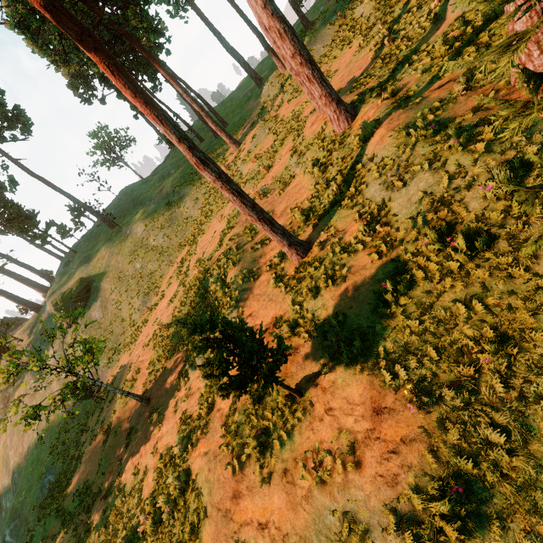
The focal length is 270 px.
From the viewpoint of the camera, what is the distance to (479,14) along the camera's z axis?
9406 mm

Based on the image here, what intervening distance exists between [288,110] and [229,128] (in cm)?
1799

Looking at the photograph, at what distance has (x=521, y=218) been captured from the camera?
4.66 meters

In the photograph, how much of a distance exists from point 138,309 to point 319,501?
28.1 meters

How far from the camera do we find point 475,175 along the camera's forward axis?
17.8 feet

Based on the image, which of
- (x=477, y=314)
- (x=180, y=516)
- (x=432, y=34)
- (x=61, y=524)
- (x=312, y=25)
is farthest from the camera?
(x=312, y=25)

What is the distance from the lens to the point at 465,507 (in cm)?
384

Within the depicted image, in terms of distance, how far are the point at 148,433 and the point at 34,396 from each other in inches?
1240

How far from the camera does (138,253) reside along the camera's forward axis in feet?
111

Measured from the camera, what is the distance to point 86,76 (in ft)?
157

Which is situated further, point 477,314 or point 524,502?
point 477,314

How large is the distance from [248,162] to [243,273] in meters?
14.5

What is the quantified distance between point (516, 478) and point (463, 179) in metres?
5.03

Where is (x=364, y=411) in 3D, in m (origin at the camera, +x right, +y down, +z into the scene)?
(1.81, 2.73, 5.28)

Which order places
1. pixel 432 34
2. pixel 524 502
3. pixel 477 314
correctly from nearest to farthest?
pixel 524 502 → pixel 477 314 → pixel 432 34

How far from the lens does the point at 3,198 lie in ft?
140

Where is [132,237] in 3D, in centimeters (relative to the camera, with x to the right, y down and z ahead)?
(-1884, -455, 3688)

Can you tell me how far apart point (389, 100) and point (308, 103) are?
418 inches

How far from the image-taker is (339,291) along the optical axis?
7.34 meters

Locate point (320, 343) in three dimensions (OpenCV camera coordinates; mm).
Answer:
(1300, 1910, 7234)

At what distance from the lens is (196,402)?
37.2 feet

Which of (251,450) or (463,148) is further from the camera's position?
(251,450)

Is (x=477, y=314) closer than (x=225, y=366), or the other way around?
(x=477, y=314)
